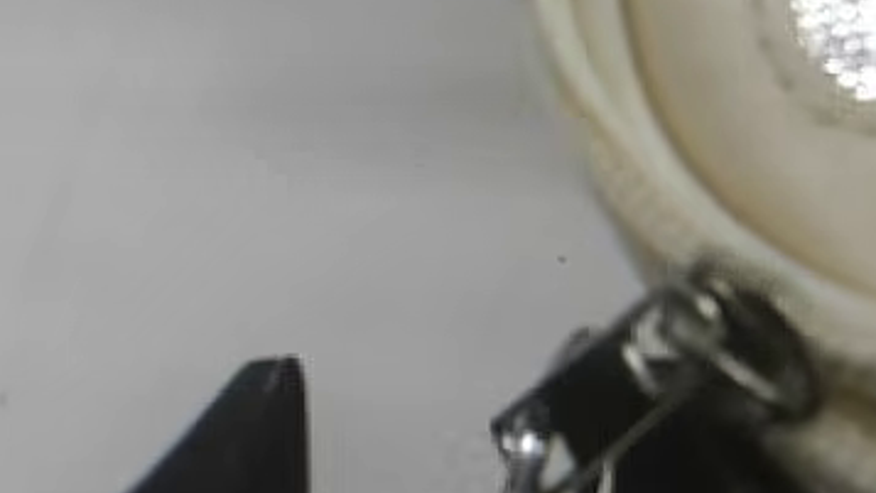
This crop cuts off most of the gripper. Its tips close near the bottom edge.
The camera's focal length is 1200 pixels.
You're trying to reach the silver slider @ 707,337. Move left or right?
Right

